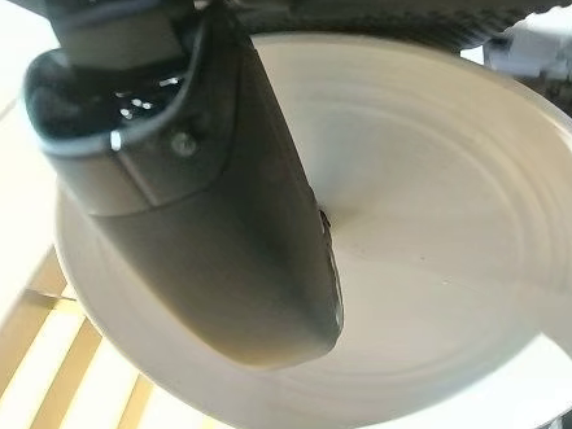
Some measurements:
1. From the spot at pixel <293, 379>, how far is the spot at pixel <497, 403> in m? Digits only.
0.083
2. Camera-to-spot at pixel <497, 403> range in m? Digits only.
0.142
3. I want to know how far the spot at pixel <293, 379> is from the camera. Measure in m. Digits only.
0.176
